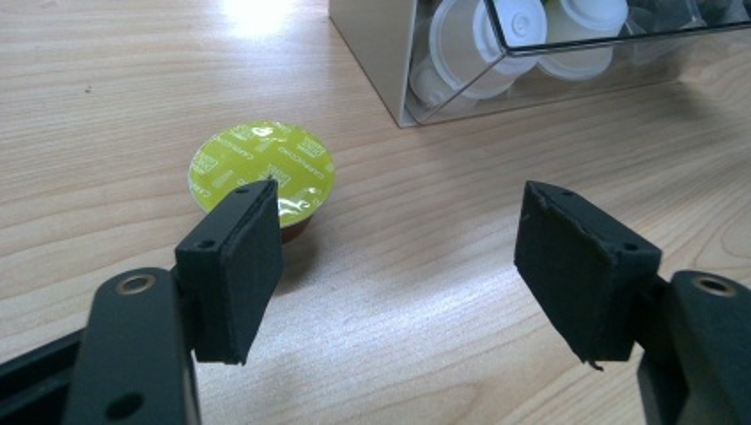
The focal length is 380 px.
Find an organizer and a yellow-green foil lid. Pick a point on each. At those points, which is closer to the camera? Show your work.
Organizer: pixel (463, 57), depth ~ 17.3 cm
Yellow-green foil lid: pixel (264, 149), depth ~ 14.9 cm
Compare the depths: 14.9 < 17.3
Closer to the camera: yellow-green foil lid
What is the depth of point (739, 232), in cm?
21.7
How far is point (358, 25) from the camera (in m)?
0.240
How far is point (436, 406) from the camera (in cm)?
13.9
